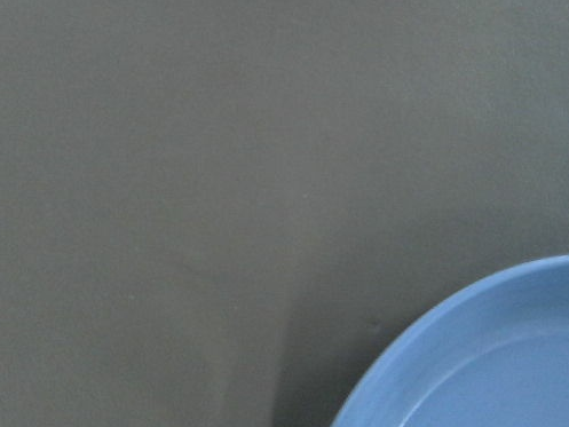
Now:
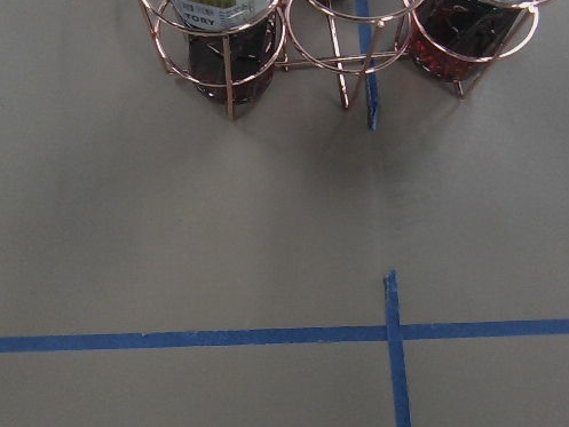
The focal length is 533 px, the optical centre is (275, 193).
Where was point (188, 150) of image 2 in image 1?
out of view
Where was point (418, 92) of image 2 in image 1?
out of view
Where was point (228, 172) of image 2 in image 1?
out of view
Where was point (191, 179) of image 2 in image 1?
out of view
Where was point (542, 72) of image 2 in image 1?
out of view
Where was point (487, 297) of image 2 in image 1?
out of view
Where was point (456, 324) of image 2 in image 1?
out of view
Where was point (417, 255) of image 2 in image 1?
out of view
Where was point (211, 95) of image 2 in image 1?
out of view
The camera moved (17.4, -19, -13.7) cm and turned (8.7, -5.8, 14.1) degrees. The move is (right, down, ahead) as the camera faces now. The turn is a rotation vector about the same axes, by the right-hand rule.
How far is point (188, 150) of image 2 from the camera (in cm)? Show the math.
In image 1: out of view, so can't triangulate
Estimated depth ≈ 39.1 cm
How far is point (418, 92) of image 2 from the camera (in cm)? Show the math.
In image 1: out of view, so can't triangulate
Estimated depth ≈ 40.8 cm
